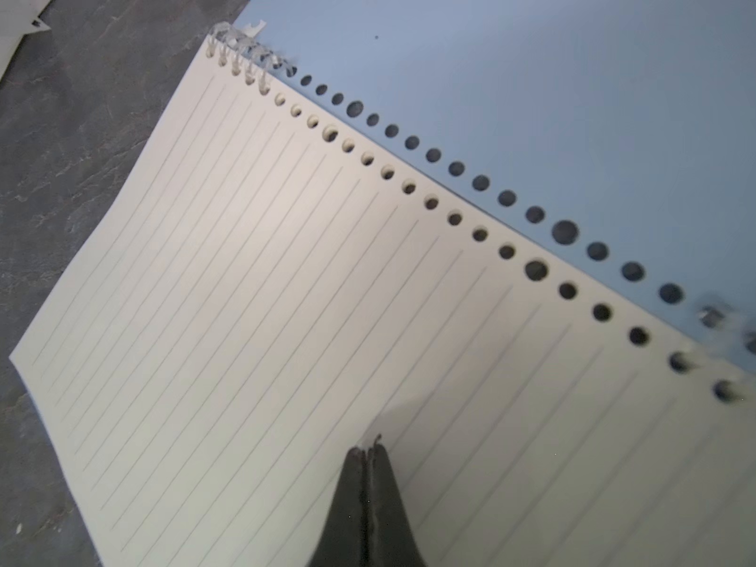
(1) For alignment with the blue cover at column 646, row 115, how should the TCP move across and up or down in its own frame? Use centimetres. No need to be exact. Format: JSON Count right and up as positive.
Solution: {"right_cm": 8, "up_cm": 9}
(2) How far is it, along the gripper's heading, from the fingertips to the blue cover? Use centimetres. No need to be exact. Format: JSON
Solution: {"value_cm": 3}
